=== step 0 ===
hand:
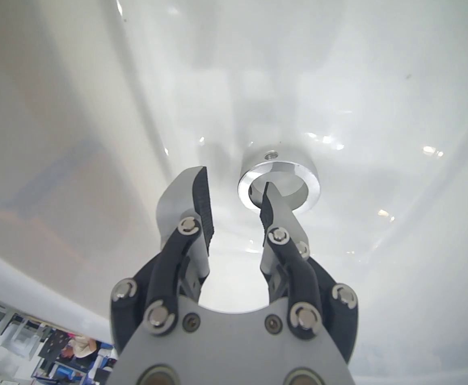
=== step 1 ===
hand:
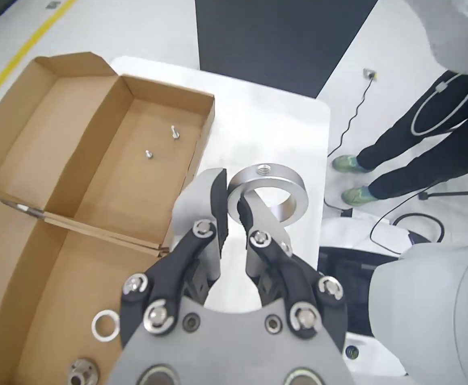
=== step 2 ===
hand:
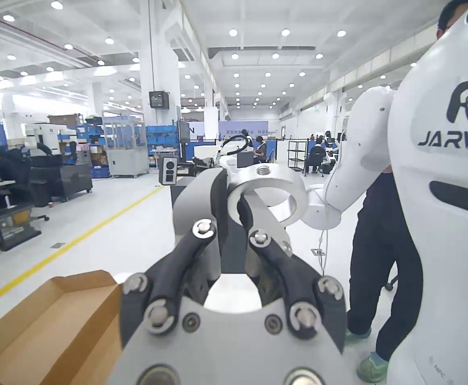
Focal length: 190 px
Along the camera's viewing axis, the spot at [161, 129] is 5.437 m out.
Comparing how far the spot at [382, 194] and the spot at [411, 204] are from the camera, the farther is the spot at [382, 194].
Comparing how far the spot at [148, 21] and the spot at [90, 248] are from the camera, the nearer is the spot at [90, 248].
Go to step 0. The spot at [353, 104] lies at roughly 0.094 m from the camera.
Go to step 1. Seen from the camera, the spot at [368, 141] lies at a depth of 1.372 m.
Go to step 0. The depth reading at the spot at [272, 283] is 0.083 m.
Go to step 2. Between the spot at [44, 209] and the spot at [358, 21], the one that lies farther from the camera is the spot at [358, 21].
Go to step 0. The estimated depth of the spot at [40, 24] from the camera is 0.083 m.
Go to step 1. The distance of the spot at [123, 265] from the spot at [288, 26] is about 1.104 m.
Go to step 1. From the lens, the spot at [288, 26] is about 0.829 m away.
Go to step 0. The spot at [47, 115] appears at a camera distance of 0.096 m.
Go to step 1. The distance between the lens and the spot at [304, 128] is 0.473 m.
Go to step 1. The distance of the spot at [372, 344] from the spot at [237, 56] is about 1.449 m.
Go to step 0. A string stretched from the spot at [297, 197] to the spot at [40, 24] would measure 0.175 m.
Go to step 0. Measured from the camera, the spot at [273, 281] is 0.082 m away.
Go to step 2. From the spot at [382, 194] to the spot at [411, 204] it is 0.687 m.
